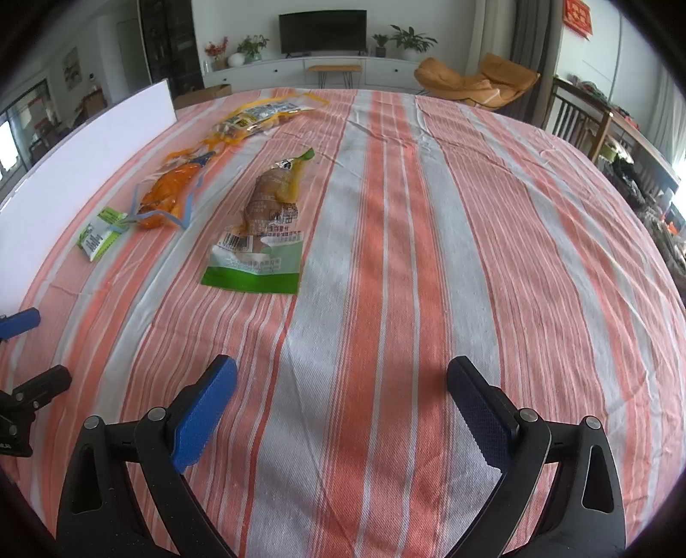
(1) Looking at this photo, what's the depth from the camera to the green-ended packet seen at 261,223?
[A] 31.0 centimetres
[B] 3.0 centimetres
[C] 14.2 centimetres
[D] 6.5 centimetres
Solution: [C]
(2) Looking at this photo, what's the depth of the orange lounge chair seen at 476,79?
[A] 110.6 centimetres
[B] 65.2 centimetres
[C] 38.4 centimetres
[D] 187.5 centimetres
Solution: [A]
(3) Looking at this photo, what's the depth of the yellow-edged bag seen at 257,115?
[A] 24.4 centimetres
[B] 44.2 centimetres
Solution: [A]
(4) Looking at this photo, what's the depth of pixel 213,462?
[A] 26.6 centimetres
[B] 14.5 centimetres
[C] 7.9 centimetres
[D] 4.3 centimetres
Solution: [C]
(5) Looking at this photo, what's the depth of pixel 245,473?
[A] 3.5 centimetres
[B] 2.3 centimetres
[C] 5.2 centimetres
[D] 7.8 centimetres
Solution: [D]
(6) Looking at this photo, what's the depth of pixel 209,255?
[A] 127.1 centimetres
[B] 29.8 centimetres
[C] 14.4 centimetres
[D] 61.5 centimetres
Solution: [C]
